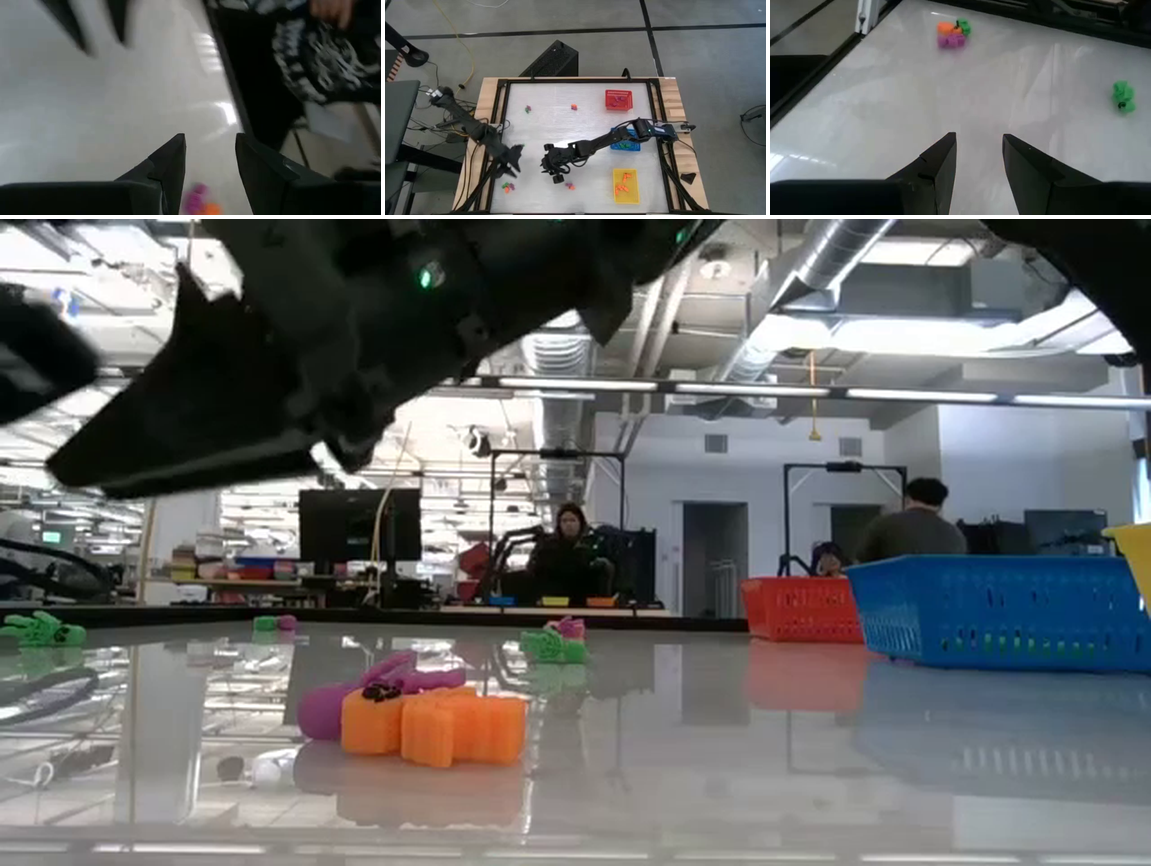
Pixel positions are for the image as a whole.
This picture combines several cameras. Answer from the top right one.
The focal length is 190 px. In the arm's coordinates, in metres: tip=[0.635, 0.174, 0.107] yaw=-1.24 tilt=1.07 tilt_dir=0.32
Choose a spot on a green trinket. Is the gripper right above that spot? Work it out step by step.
Green trinket: at (1122, 96)
Going straight down, the gripper lands at: (974, 182)
Error right in the image ≈ 0.160 m
Error up in the image ≈ 0.087 m
Image right, in the arm's axes = (cos(yaw), sin(yaw)) = (cos(-1.24), sin(-1.24)) = (0.325, -0.946)
Image up, in the arm's axes = (-sin(yaw), cos(yaw)) = (0.946, 0.325)
Move = error right * image right + error up * image up = 0.160 * (0.325, -0.946) + 0.087 * (0.946, 0.325) = (0.134, -0.123) m
New position = tip + move = (0.635, 0.174) + (0.134, -0.123) = (0.769, 0.051) m
Distance to move = sqrt(0.134^2 + (-0.123)^2) = 0.182 m
Lined up (within 0.02 m)? 0.182 >= 0.02, so no
